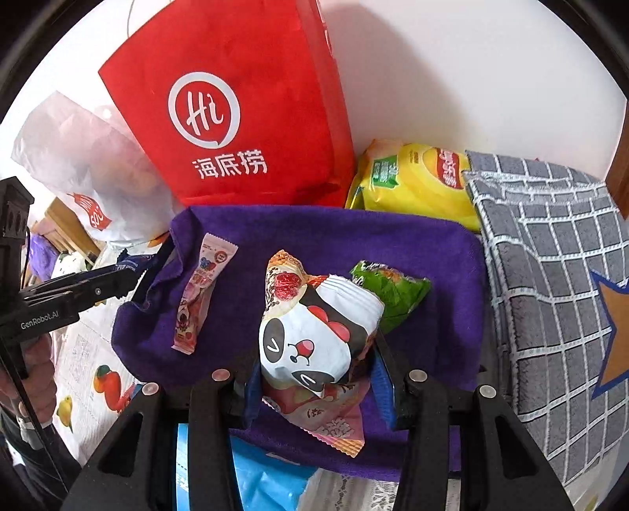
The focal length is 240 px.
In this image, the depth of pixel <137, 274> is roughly 157 mm.
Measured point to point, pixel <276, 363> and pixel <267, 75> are 182 mm apart.
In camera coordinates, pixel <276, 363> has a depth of 83 mm.
